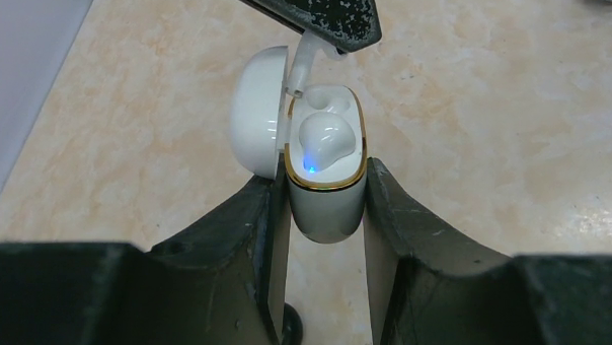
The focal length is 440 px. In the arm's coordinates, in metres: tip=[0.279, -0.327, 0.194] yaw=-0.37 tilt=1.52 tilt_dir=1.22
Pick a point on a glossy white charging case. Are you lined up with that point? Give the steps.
Glossy white charging case: at (316, 132)
Where the gripper would land, going straight down: (325, 169)
Offset right in the image ≈ 0.011 m (as if seen from straight overhead; perspective puts the point's pixel left of the landing spot)
Offset up in the image ≈ -0.007 m (as if seen from straight overhead; perspective puts the point's pixel above the landing spot)
Image right, in the arm's axes = (cos(yaw), sin(yaw)) = (cos(-0.37), sin(-0.37)) = (0.932, -0.362)
Image up, in the arm's axes = (-sin(yaw), cos(yaw)) = (0.362, 0.932)
Move = offset right · image right + offset up · image up = 0.011 · (0.932, -0.362) + (-0.007) · (0.362, 0.932) = (0.008, -0.011) m
Goal = tip + move = (0.279, -0.327) + (0.008, -0.011) = (0.287, -0.338) m
Distance to move = √(0.008² + (-0.011)²) = 0.014 m
Lined up (within 0.02 m)? 0.014 < 0.02, so yes
